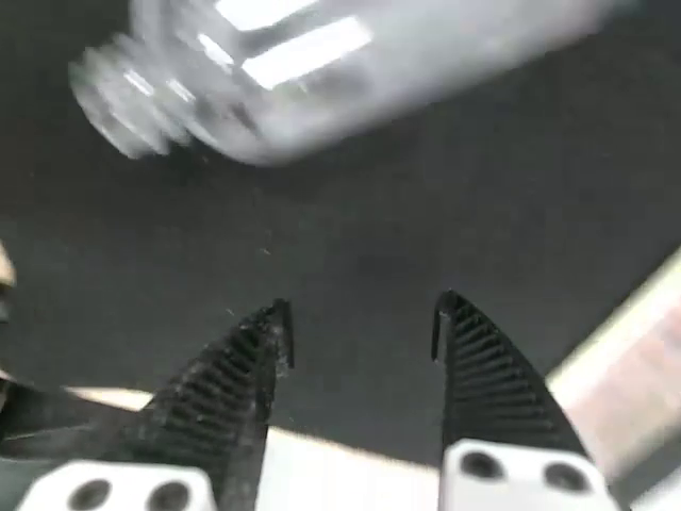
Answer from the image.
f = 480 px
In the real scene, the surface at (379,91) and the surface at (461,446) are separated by 89 mm, point to point.
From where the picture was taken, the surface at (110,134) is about 120 mm away.
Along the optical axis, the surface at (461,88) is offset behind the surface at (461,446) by 54 mm.
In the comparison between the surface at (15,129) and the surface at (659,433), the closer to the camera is the surface at (15,129).
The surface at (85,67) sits 112 mm from the camera.
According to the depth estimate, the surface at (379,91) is 128 mm from the camera.
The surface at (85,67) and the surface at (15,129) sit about 23 mm from each other.
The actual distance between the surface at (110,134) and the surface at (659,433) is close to 275 mm.
